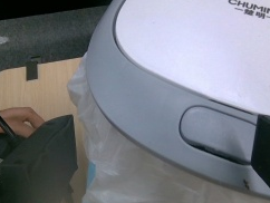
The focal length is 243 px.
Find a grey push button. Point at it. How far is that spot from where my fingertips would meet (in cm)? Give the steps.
Where the fingertips would meet: pixel (161, 127), depth ≈ 11.2 cm
Grey push button: pixel (218, 133), depth ≈ 11.5 cm
Forward = object depth − fingertip depth = 11.5 − 11.2 = 0.3 cm
Right of the fingertips ≈ 2.7 cm
Down from the fingertips ≈ 0.3 cm
Straight-line distance = √(forward² + right² + down²) = √(0.3² + 2.7² + 0.3²) = 2.7 cm
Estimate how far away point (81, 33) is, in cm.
142.0
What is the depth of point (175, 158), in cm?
11.3
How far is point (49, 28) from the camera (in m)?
1.44
